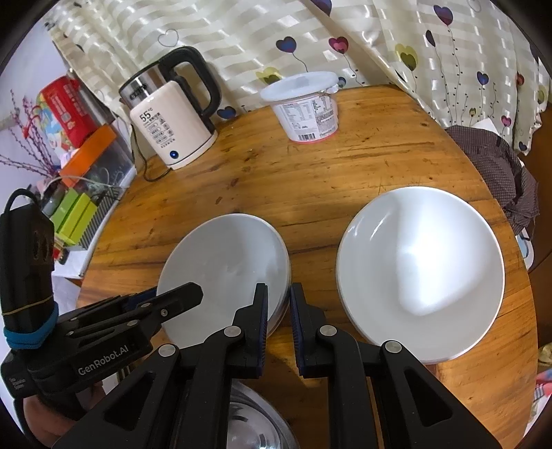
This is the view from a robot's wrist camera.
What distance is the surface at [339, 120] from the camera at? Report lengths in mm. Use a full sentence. Along the camera's viewing axis, the surface at [339, 120] is 313 millimetres out.
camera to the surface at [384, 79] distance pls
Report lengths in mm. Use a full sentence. The camera sees the surface at [384, 79] at a depth of 370 millimetres.
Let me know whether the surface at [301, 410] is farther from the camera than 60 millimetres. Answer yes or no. yes
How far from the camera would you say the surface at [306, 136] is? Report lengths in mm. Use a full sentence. Relative to the camera, the surface at [306, 136] sits at a depth of 288 millimetres.
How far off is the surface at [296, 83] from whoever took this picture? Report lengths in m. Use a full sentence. The estimated depth of the surface at [296, 83] from the camera is 0.252 metres.
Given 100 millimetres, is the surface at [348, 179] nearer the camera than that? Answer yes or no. no
